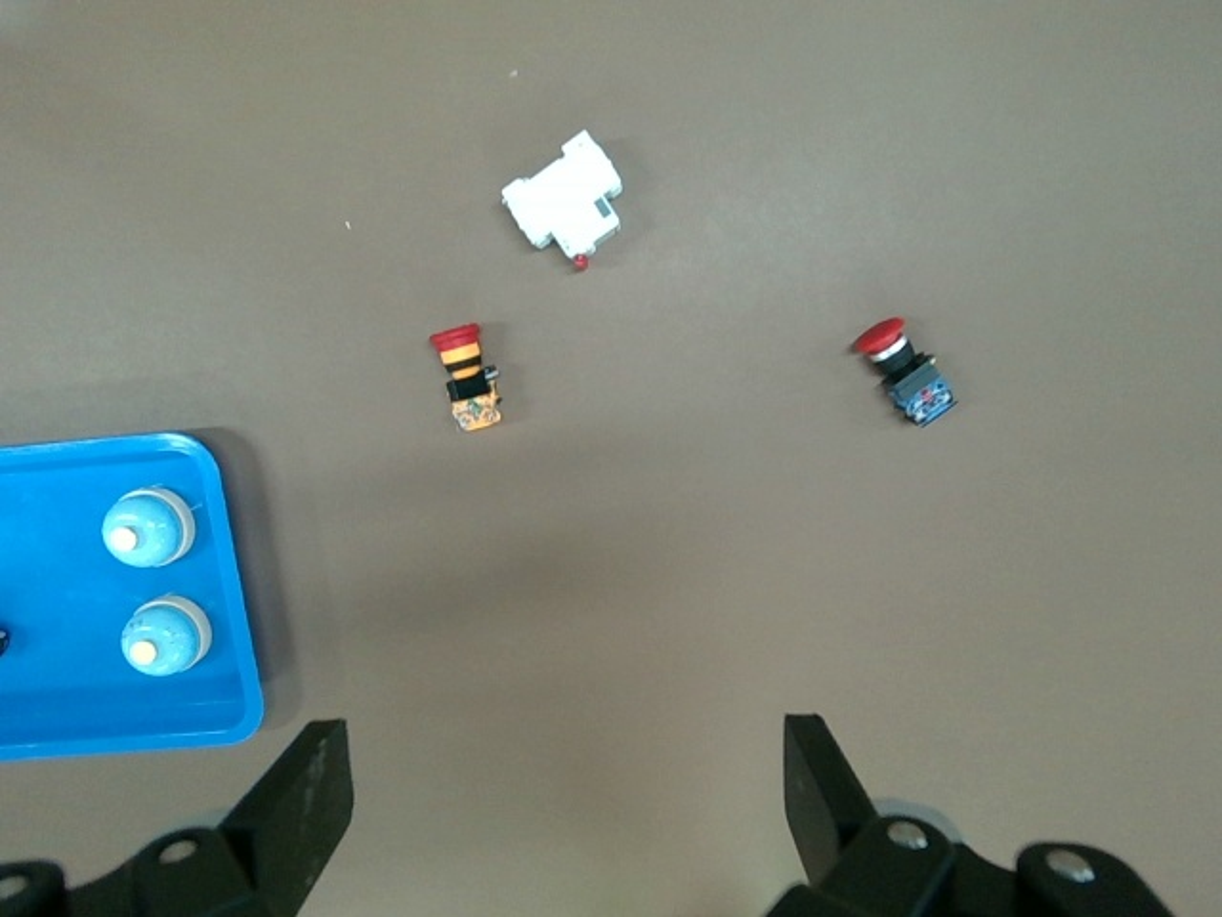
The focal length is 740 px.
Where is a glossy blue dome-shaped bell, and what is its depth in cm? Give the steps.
Pixel: (149, 524)
Opposite edges: (147, 488), (147, 566)
Span in the image = 566 - 488 = 78 px
Actual span: about 6.1 cm
Distance = focal length * actual span / span in the image = 740 * 6.1 / 78 = 57.9 cm
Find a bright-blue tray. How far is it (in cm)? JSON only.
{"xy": [73, 698], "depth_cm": 63.9}
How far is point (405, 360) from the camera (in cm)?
57.5
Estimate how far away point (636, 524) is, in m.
0.591
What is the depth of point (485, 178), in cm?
54.9
